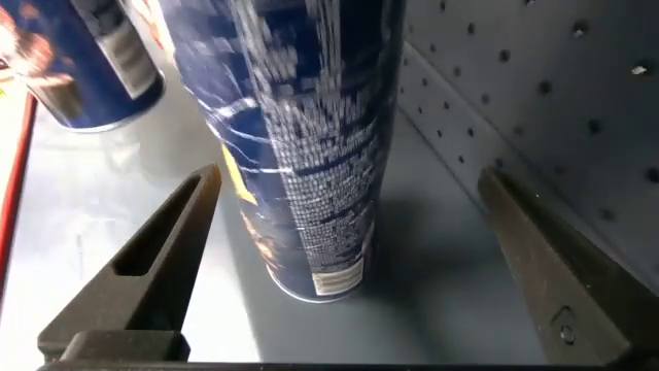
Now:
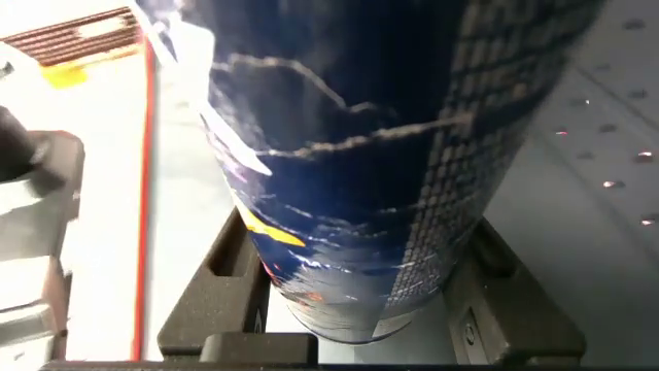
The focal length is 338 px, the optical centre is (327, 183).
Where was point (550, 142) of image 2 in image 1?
[436, 150]
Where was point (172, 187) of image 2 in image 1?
[35, 229]
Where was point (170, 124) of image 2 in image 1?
[43, 155]
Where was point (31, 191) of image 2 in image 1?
out of view
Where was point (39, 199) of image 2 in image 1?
out of view
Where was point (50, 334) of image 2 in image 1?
out of view
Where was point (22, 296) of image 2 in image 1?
out of view
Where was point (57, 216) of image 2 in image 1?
out of view
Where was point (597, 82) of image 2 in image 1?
[458, 90]
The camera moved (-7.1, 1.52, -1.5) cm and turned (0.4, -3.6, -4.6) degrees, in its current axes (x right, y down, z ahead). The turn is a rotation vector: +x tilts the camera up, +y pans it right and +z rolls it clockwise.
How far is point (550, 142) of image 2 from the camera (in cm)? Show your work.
In image 1: (436, 150)
Lens distortion: small
Corrected for the turn = (436, 150) rotated by (-0.4, 3.6, 4.6) degrees = (462, 162)
Disparity in x = 462 - 550 = -88 px
Pixels from centre = 462 - 327 = 135 px
Depth = (focal length × move right - pixels from centre × move ahead) / disparity = (338 × (-7.1) - 135 × (-1.5)) / (-88) = (-2399.8 - (-202.5)) / (-88) = -2197.3 / (-88) = 25.0 cm
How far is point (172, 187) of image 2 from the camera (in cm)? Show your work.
In image 1: (35, 229)
Lens distortion: small
Corrected for the turn = (35, 229) rotated by (-0.4, 3.6, 4.6) degrees = (67, 207)
Disparity in x = 67 - 172 = -105 px
Pixels from centre = 67 - 327 = -260 px
Depth = (focal length × move right - pixels from centre × move ahead) / disparity = (338 × (-7.1) - (-260) × (-1.5)) / (-105) = (-2399.8 - 390) / (-105) = -2789.8 / (-105) = 26.6 cm
